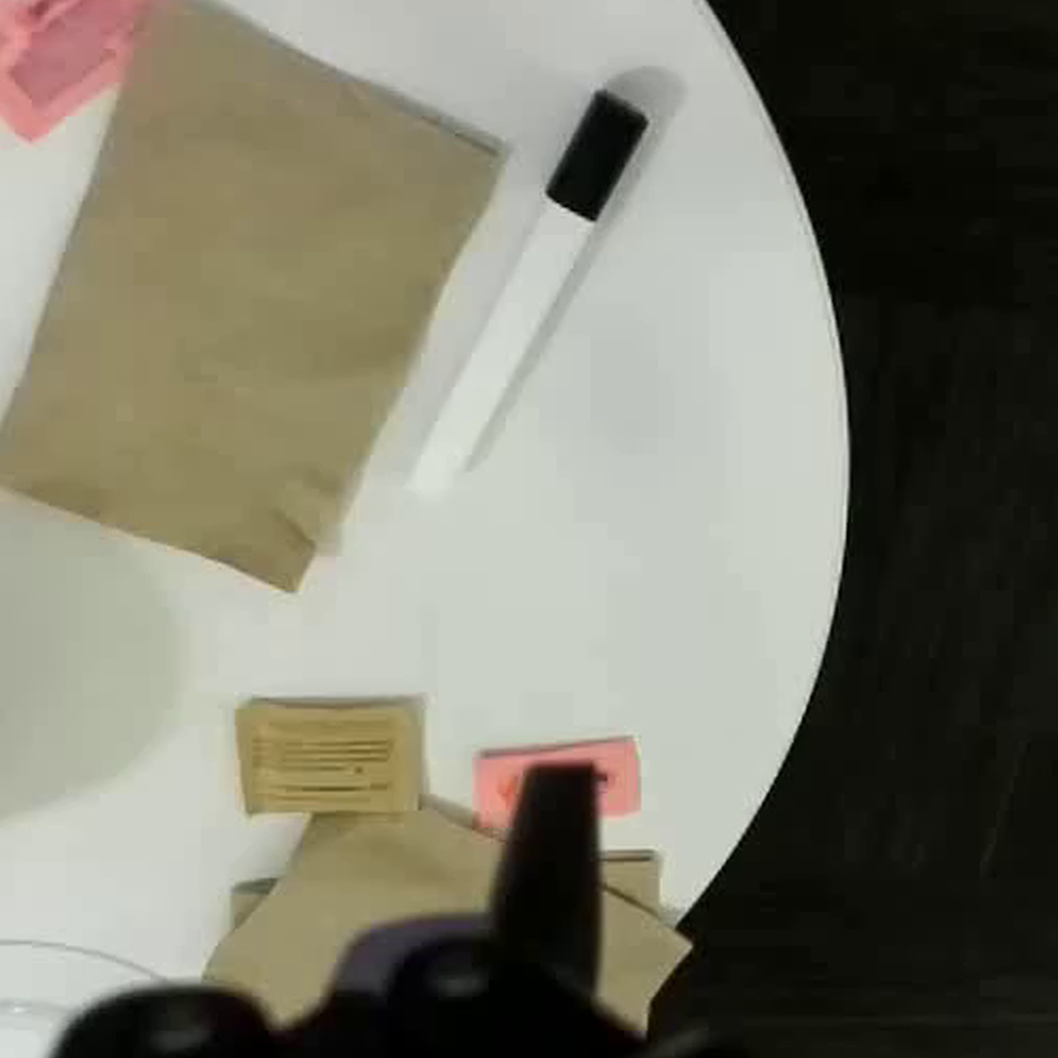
depth at the brown napkin seen at (233, 293) = 0.48 m
length of the brown napkin seen at (233, 293) = 0.16 m
